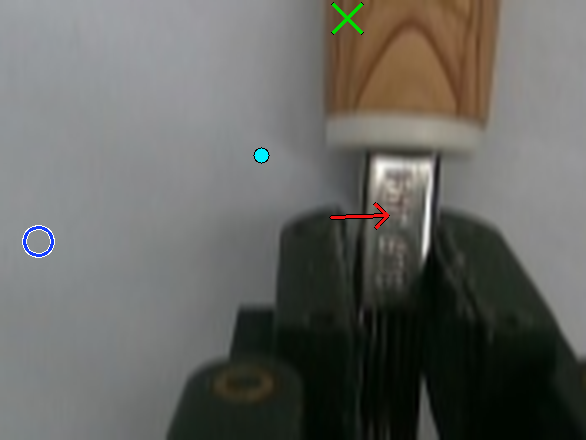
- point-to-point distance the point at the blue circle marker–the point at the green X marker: 5.9 centimetres
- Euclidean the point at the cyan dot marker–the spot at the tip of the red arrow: 3.1 centimetres
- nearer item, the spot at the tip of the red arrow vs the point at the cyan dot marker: the spot at the tip of the red arrow
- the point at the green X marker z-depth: 7.8 centimetres
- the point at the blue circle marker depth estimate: 10.9 centimetres
